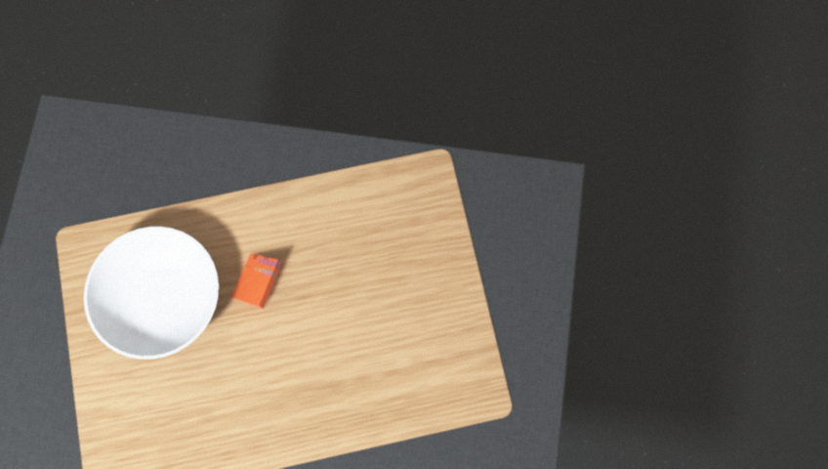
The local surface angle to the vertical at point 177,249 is 46 deg.
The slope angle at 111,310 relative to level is 41 deg.
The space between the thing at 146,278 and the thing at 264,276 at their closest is 3 cm.
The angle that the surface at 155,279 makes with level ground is 0 deg.
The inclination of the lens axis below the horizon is 76 deg.
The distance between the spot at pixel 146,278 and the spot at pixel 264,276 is 17 cm.
